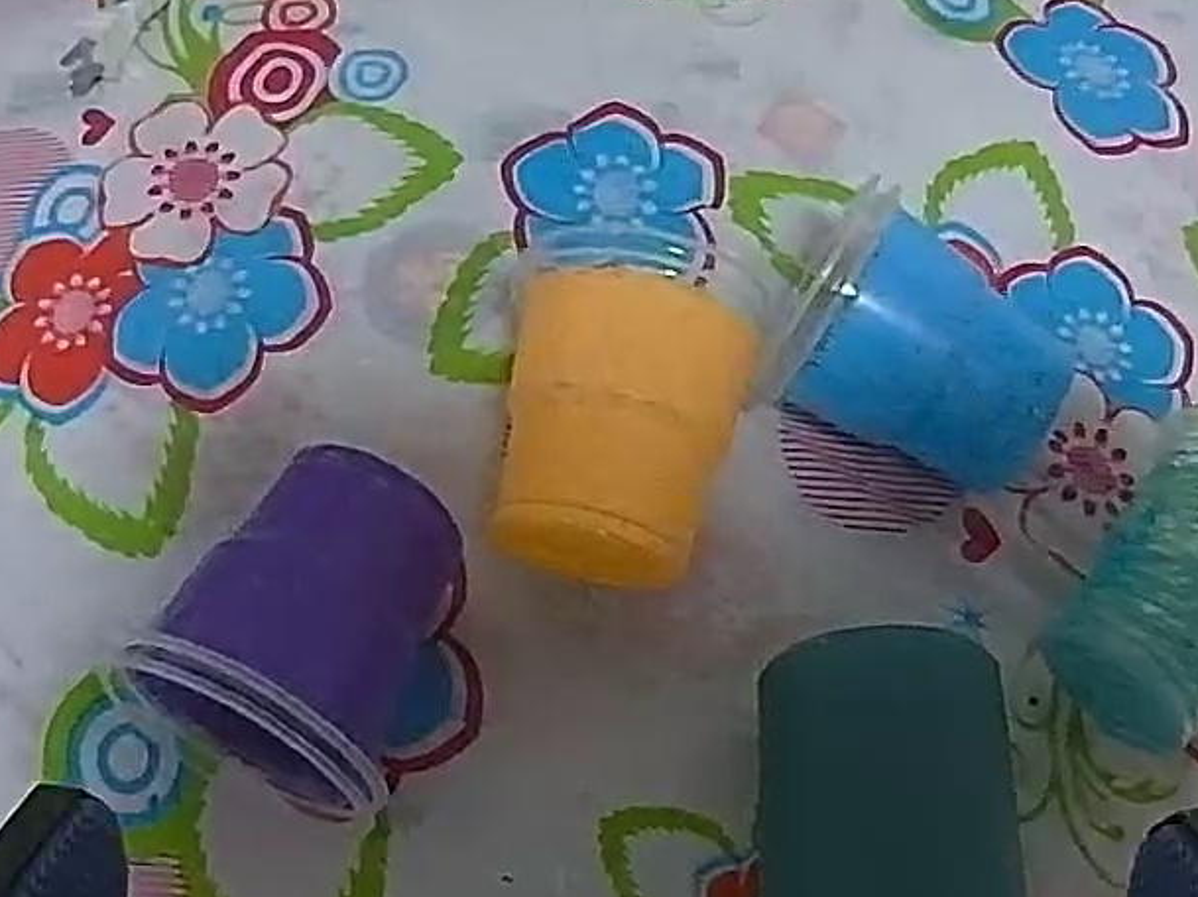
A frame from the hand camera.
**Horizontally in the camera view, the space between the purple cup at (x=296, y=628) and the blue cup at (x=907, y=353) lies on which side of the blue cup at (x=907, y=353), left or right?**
left

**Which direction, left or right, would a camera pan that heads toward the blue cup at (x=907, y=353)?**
right

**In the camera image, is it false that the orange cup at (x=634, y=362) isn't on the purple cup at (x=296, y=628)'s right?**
yes

